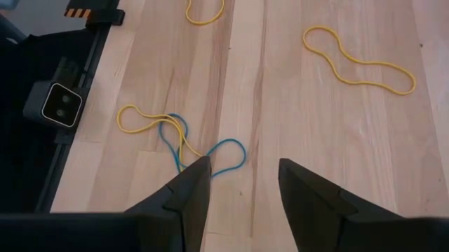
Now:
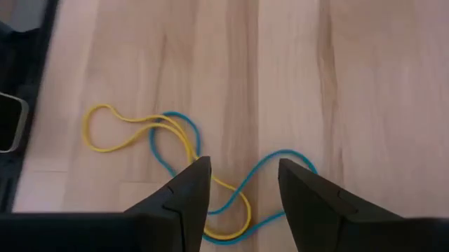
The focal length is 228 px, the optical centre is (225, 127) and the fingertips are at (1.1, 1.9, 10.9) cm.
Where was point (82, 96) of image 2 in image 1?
[118, 100]
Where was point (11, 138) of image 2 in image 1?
[73, 119]
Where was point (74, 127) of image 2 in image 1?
[111, 117]
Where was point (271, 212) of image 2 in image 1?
[220, 169]
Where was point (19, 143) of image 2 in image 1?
[75, 123]
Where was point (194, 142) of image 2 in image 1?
[184, 131]
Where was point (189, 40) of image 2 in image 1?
[187, 75]
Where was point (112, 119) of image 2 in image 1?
[136, 114]
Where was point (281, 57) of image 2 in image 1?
[236, 91]
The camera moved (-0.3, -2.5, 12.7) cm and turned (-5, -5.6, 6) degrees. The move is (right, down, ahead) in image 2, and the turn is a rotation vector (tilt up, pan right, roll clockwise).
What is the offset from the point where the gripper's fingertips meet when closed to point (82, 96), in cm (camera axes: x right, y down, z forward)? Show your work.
In image 1: (118, 100)
Lens distortion: small
Corrected for the turn = (118, 100) rotated by (5, 5.6, -6) degrees = (140, 91)
Shift in x = 140 - 82 = 58 px
Pixels from centre = 140 - 225 = -85 px
Depth = (focal length * move right - pixels from centre * move ahead) / shift = (228 * (-0.3) - (-85) * 12.7) / 58 = (-68.4 - (-1079.5)) / 58 = 1011.1 / 58 = 17.4 cm
Right of the camera ~ -11.1 cm
Down from the camera ~ -2.3 cm
Offset = (right, down, depth) - fingertips = (-11.1, -2.3, 17.4) - (1.1, 1.9, 10.9) = (-12.2, -4.2, 6.5) cm
Between the fingers? no
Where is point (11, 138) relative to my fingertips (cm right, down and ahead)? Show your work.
In image 1: (73, 119)
Lens distortion: small
Corrected for the turn = (73, 119) rotated by (5, 5.6, -6) degrees = (102, 114)
Shift in x = 102 - 11 = 91 px
Pixels from centre = 102 - 225 = -123 px
Depth = (focal length * move right - pixels from centre * move ahead) / shift = (228 * (-0.3) - (-123) * 12.7) / 91 = (-68.4 - (-1562.1)) / 91 = 1493.7 / 91 = 16.4 cm
Right of the camera ~ -15.6 cm
Down from the camera ~ 0.8 cm
Offset = (right, down, depth) - fingertips = (-15.6, 0.8, 16.4) - (1.1, 1.9, 10.9) = (-16.7, -1.1, 5.5) cm
Between the fingers? no
